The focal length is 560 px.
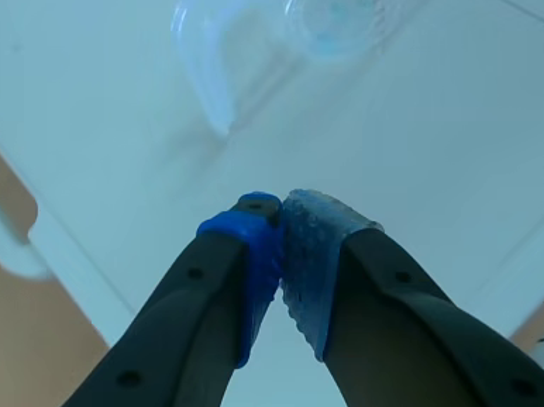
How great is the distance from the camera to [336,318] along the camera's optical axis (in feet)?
0.35

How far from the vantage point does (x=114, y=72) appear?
340mm

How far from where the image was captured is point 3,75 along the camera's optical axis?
36.4 centimetres

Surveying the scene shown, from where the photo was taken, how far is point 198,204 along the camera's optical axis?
29.6cm

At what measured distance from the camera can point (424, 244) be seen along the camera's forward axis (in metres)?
0.26

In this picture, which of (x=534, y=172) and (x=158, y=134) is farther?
(x=158, y=134)

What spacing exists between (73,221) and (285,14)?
0.559ft

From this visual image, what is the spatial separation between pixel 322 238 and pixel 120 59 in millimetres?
274

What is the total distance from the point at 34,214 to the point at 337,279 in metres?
0.27

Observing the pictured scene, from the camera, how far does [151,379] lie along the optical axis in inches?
2.68

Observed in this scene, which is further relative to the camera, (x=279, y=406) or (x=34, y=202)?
(x=34, y=202)

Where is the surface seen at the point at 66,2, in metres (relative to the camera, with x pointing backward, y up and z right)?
(-0.372, 0.140, -0.142)

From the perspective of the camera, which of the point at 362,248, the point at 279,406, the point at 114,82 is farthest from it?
the point at 114,82

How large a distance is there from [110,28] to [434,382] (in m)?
0.34

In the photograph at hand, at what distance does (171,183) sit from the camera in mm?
304

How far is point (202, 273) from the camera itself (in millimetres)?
94

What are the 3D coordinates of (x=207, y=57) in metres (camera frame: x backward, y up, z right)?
(-0.269, 0.072, -0.031)

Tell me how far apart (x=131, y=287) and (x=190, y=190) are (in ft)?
0.20

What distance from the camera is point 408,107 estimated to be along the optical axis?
28.6cm

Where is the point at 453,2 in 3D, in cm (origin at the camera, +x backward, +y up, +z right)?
(-29.8, 10.7, 9.5)

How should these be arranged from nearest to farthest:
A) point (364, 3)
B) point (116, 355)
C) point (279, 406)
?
point (116, 355) → point (279, 406) → point (364, 3)
